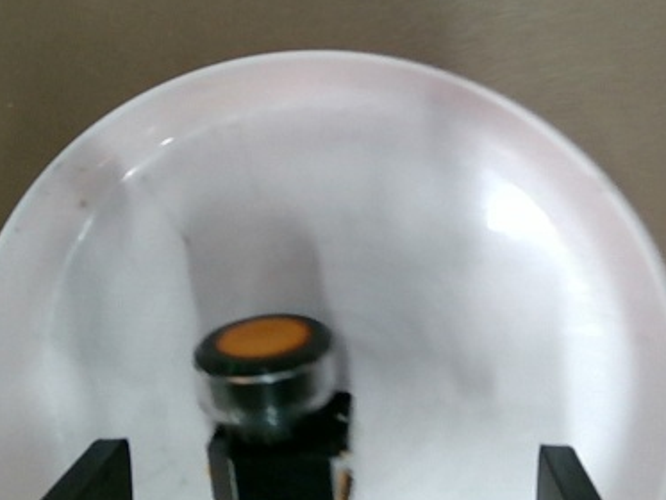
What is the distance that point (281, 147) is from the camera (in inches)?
6.92

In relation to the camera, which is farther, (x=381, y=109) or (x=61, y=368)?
(x=61, y=368)

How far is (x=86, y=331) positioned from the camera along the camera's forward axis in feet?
0.633

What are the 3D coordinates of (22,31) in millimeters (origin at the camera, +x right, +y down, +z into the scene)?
(-80, -56, 180)

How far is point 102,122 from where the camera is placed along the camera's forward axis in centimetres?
16.7

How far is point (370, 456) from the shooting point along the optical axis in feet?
0.647

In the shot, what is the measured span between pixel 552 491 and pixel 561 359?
57mm

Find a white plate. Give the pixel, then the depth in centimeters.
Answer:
(525, 281), 18.0 centimeters

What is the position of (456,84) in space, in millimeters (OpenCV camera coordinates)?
(29, -39, 158)

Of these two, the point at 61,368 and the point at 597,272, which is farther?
the point at 61,368

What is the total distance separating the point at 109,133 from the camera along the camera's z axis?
16.9 centimetres

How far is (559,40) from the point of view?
171mm

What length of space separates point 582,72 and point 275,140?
8.1 cm

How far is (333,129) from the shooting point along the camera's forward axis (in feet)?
0.568

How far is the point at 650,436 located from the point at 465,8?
0.122 meters

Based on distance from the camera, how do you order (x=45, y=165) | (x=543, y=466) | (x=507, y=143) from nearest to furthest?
1. (x=543, y=466)
2. (x=507, y=143)
3. (x=45, y=165)

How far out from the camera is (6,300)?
0.184m

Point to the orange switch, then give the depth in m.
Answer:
(272,450), 0.167 m

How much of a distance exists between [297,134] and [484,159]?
48 millimetres
